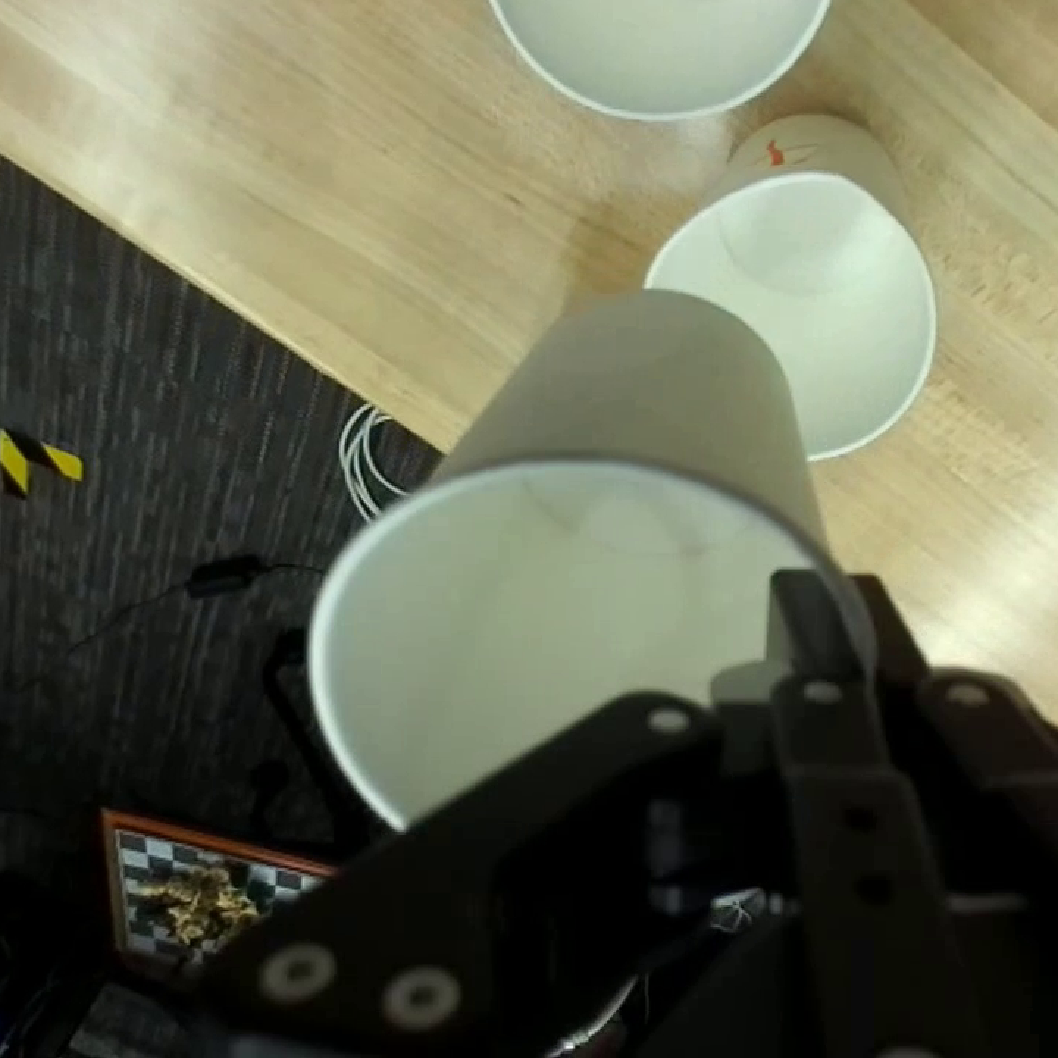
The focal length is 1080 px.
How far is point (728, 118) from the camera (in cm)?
33.0
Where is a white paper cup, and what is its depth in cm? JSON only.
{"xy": [656, 60], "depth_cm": 25.0}
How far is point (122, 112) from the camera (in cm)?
37.2
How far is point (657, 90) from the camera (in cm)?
24.8
